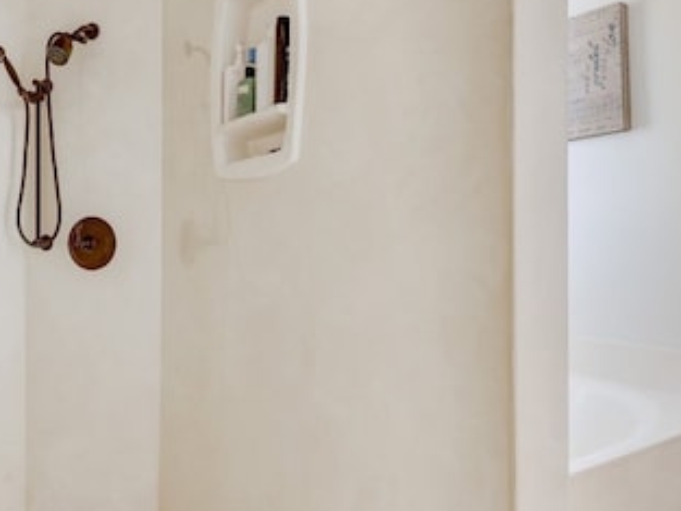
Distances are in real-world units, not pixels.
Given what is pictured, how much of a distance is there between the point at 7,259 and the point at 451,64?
1601 mm

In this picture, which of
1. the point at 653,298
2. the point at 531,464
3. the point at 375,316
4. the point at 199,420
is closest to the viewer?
the point at 531,464

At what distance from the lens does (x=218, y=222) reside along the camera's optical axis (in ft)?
5.14

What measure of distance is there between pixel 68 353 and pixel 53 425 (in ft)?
0.86

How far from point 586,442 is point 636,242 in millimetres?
852

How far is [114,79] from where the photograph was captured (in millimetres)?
1844

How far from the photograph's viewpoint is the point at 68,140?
1854mm

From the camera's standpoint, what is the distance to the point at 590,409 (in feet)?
8.81

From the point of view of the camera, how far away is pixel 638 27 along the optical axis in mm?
2694

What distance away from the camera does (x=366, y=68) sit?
1.13 m

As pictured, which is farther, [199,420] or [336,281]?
[199,420]

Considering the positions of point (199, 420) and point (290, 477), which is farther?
point (199, 420)

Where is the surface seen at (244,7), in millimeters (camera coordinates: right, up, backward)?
(-260, 646, -1509)

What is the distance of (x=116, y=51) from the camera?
184 centimetres

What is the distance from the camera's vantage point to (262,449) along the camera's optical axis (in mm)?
1401

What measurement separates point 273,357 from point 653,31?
2.18 m

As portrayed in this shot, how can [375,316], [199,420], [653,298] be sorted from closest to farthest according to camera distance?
[375,316] < [199,420] < [653,298]

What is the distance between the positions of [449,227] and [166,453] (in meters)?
1.29

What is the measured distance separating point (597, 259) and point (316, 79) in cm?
198

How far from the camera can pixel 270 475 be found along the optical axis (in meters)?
1.37

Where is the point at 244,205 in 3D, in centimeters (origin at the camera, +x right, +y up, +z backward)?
(-25, 13, -146)

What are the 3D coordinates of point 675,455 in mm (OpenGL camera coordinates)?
(1009, -633, -2128)
